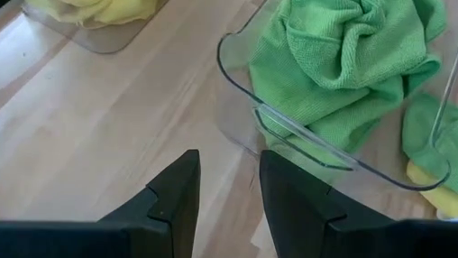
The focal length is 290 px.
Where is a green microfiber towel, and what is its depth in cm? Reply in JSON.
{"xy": [342, 60], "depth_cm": 25.0}
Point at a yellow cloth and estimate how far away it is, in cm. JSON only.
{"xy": [448, 201], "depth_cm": 26.8}
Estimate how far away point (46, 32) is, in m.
0.321
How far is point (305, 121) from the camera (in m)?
0.267
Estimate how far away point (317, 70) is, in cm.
25.0
